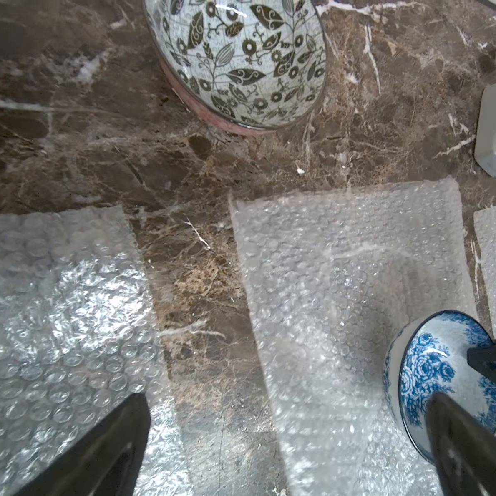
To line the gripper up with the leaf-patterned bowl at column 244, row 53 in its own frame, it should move 3.2 cm left and 11.8 cm up.
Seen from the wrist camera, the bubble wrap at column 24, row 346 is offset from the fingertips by 14.5 cm left.
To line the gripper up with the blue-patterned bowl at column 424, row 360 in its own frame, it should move 12.9 cm right and 11.5 cm down.
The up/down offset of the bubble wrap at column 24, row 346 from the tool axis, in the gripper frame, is 2.7 cm down.
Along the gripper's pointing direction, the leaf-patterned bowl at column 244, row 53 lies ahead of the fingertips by 19.7 cm.
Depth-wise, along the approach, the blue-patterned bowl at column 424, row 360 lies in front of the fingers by 12.7 cm.
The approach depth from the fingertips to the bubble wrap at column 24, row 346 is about 5.4 cm.
